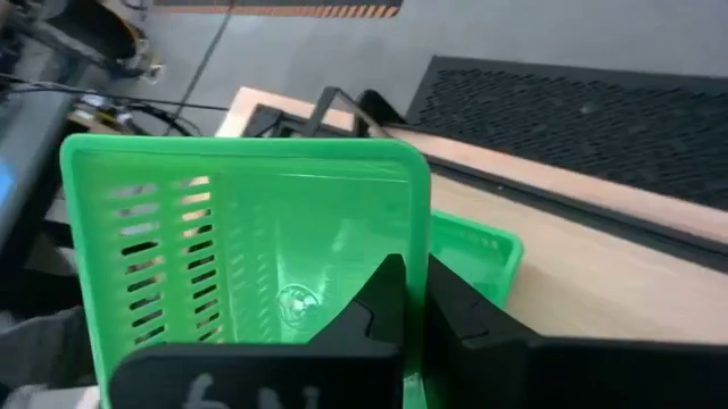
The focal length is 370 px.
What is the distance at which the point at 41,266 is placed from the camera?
69.5 centimetres

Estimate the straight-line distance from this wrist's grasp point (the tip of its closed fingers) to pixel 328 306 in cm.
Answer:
5.9

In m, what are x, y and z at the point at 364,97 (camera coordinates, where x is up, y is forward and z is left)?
(0.125, 0.422, 0.003)

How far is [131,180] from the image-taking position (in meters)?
0.131

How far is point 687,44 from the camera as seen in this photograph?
3.374 ft

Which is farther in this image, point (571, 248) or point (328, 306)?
point (571, 248)

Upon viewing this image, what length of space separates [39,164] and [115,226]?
70.9 cm

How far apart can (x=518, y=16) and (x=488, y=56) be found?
7.23 inches

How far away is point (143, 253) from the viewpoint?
13.8cm

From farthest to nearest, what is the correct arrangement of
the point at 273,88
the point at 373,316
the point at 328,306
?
1. the point at 273,88
2. the point at 328,306
3. the point at 373,316

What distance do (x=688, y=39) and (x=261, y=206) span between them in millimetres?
1385

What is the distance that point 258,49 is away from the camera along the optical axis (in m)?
2.177

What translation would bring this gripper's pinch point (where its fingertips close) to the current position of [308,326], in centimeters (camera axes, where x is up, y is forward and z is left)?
(-3.4, 5.1, 3.6)

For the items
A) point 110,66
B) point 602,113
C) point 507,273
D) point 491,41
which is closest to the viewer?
point 507,273

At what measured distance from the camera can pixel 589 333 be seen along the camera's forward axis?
23.9 centimetres

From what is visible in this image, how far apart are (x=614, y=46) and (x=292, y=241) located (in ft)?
4.473

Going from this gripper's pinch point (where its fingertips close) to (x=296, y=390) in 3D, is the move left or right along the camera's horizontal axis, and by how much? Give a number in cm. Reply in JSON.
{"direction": "left", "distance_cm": 1.7}

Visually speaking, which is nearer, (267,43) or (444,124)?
(444,124)

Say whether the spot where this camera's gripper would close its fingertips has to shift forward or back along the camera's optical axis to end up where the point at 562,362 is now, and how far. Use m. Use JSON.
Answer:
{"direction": "back", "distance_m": 0.075}

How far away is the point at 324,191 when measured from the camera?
145mm

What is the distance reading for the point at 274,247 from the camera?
156mm

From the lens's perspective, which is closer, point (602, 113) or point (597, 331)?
point (597, 331)

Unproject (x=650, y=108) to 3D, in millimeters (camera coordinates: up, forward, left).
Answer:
(144, 538, -420)

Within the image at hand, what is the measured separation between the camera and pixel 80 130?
2.240 ft

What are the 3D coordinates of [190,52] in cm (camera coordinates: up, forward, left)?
(106.9, 254.2, 123.1)

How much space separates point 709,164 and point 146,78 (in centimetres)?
328.8

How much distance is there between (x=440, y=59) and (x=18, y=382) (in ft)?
2.693
